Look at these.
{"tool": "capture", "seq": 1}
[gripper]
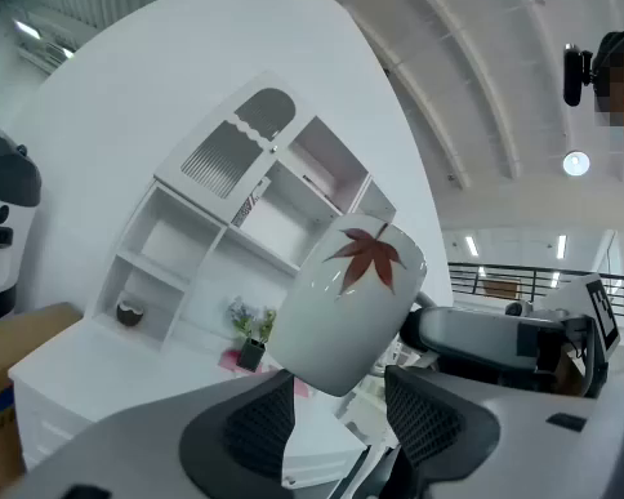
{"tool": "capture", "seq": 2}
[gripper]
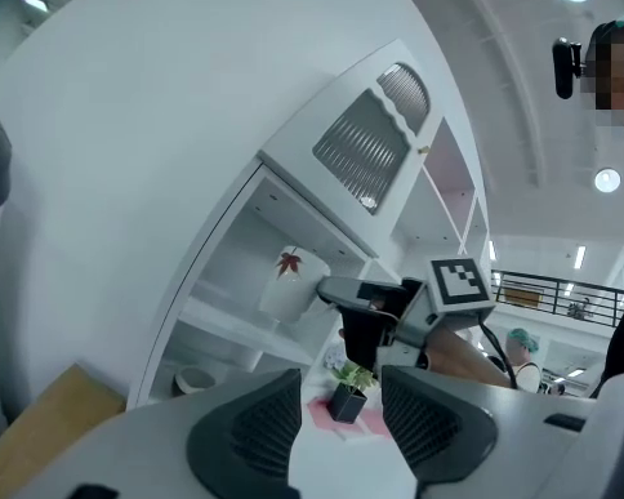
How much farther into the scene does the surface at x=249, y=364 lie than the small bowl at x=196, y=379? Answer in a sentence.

Along the optical axis, the surface at x=249, y=364 lies beyond the small bowl at x=196, y=379 by 0.16 m.

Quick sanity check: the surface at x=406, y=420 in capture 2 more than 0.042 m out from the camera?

Yes.

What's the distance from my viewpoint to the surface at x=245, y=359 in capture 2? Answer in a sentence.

From where the picture was taken, the surface at x=245, y=359 in capture 2 is about 0.50 m away.

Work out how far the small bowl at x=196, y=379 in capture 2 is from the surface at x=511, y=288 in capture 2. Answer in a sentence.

The Euclidean distance from the small bowl at x=196, y=379 in capture 2 to the surface at x=511, y=288 in capture 2 measures 5.39 m.

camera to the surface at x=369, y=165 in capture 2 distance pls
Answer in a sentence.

The surface at x=369, y=165 in capture 2 appears at a camera distance of 0.38 m.

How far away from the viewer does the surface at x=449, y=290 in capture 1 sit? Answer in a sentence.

The surface at x=449, y=290 in capture 1 appears at a camera distance of 2.02 m.

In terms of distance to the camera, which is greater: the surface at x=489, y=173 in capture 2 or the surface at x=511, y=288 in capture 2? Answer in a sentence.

Of the surface at x=489, y=173 in capture 2 and the surface at x=511, y=288 in capture 2, the more remote from the camera is the surface at x=489, y=173 in capture 2.

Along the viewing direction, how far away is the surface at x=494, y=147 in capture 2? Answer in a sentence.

The camera is separated from the surface at x=494, y=147 in capture 2 by 3.17 m.

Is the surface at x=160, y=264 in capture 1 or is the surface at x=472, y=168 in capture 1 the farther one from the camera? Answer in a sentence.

Given the surface at x=160, y=264 in capture 1 and the surface at x=472, y=168 in capture 1, the farther one from the lens is the surface at x=472, y=168 in capture 1.

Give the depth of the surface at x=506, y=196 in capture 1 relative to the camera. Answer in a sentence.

From where the picture was taken, the surface at x=506, y=196 in capture 1 is about 3.60 m away.

